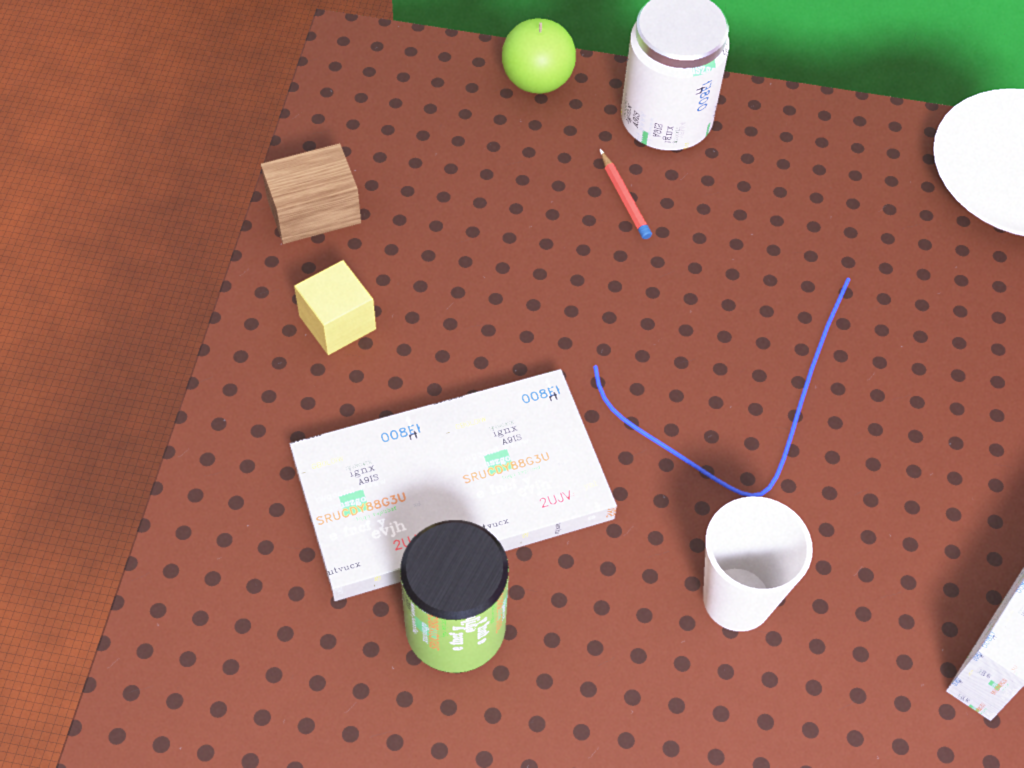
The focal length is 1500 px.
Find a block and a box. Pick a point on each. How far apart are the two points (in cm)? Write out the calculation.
Block: at (311, 193), depth ~ 126.0 cm
Box: at (451, 471), depth ~ 115.4 cm
Difference across the image ~ 25.7 cm
Depth difference = 126.0 - 115.4 = 10.6 cm
Distance = sqrt(difference across the image**2 + depth difference**2) = sqrt(25.7**2 + 10.6**2) = 27.8 cm
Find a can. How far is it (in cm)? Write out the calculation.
Pixel: (454, 595)
Edges: (402, 596), (506, 596)
Size in the image = 506 - 402 = 104 px
Physical size ~ 7.0 cm
Depth = focal length * physical size / size in the image = 1500 * 7.0 / 104 = 101.0 cm
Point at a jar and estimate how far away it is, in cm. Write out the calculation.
Pixel: (674, 72)
Edges: (627, 67), (721, 79)
Size in the image = sqrt((721 - 627)**2 + (79 - 67)**2) = 95 px
Physical size ~ 8.1 cm
Depth = focal length * physical size / size in the image = 1500 * 8.1 / 95 = 127.9 cm
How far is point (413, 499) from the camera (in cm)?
114.1
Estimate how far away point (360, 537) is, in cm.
112.4
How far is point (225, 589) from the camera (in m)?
1.126
